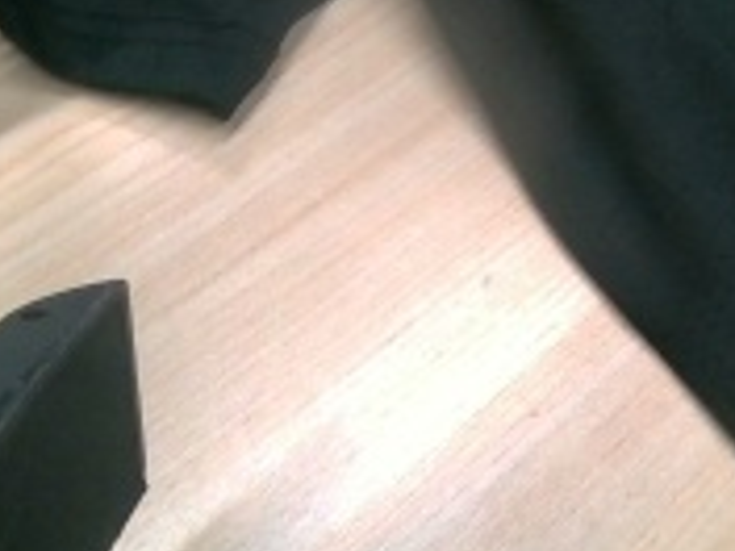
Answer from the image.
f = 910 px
What's the depth to point [670, 373]? -> 0.150 m
Please estimate how far point [540, 14] lies from point [519, 169]. -> 0.042 m
Checking: how far is point [728, 298] from point [599, 93]? -> 0.051 m
Estimate, in the real 3D scene, the distance from point [77, 402] to point [670, 373]. -> 0.102 m
From the camera, how far is point [728, 298]? -> 0.156 m
For point [540, 14] and point [670, 210], which is farther from the camera? -> point [540, 14]
So which is further, point [77, 402] or point [599, 93]? -> point [599, 93]
distance from camera to point [519, 169]? -> 0.173 m
